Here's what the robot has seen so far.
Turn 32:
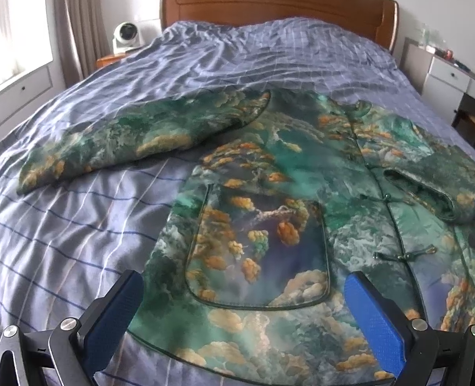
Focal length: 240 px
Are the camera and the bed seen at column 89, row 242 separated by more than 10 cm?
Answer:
Yes
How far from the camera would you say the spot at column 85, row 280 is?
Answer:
21 cm
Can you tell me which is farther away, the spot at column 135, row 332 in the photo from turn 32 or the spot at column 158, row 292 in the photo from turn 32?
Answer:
The spot at column 158, row 292 in the photo from turn 32
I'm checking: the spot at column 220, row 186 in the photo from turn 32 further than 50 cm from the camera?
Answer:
No
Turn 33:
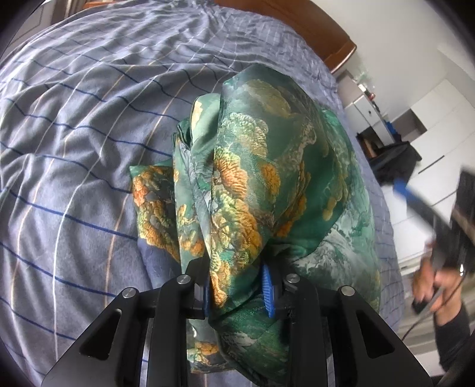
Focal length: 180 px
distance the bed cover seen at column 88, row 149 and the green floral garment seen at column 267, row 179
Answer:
17 cm
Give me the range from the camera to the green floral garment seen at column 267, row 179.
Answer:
9 cm
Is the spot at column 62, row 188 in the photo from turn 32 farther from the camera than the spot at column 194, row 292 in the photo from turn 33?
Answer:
Yes
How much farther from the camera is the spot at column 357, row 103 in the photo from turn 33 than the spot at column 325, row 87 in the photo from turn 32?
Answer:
57 cm
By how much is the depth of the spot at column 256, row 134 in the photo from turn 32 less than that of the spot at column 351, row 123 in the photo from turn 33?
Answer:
108 cm
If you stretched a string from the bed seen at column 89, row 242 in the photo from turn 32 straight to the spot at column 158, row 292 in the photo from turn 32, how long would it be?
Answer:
13 cm
